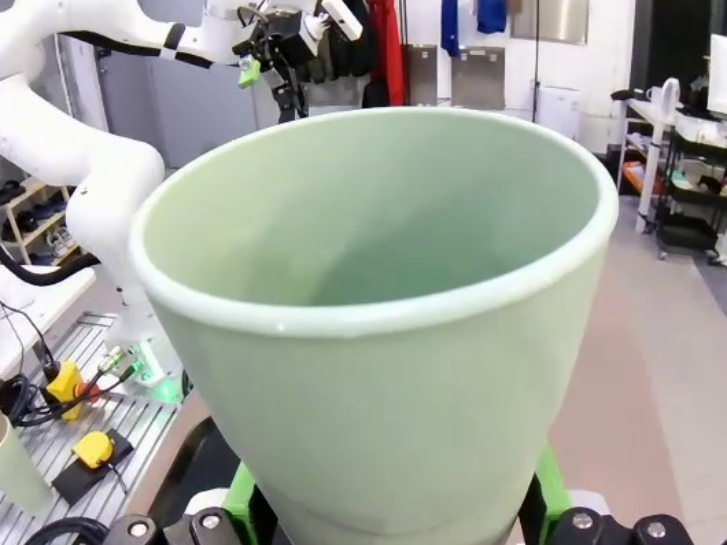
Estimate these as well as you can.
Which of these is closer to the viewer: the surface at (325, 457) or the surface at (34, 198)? The surface at (325, 457)
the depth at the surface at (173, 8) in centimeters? 336.7 centimetres
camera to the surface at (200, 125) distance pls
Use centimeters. 381.5 centimetres
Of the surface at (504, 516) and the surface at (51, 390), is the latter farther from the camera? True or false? True
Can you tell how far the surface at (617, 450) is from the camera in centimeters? 47.5 centimetres
